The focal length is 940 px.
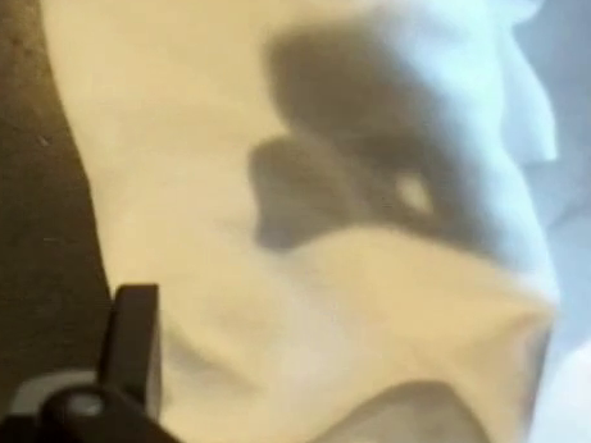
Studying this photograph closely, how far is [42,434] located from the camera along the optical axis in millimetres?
113

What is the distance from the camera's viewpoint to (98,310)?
26.2 cm

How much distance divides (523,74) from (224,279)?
0.075 meters

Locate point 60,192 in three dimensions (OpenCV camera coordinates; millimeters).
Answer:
(-62, -8, 244)

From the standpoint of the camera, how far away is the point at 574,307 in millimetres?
199

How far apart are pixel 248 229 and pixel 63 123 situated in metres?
0.064

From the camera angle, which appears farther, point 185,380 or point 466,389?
point 185,380

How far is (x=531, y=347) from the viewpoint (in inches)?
7.00

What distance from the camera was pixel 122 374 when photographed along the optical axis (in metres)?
0.126

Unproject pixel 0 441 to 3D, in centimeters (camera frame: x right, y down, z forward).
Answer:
(-3.7, 2.8, 11.6)

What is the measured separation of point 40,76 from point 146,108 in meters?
0.045

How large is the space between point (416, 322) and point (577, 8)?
0.066 m

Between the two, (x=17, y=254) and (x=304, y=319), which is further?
(x=17, y=254)

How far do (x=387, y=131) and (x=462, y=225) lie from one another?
0.073 feet

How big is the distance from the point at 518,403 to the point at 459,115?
0.057 meters

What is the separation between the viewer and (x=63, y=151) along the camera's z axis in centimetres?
23.7

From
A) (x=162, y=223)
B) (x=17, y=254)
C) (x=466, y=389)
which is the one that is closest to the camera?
(x=466, y=389)

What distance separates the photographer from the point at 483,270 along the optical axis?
0.582 feet

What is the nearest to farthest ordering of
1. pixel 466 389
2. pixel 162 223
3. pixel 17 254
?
pixel 466 389
pixel 162 223
pixel 17 254

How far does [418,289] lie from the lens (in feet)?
0.612

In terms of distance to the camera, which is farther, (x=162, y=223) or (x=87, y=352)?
(x=87, y=352)

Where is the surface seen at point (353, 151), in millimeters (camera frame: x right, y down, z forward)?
(11, -13, 179)

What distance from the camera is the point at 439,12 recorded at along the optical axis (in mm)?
151
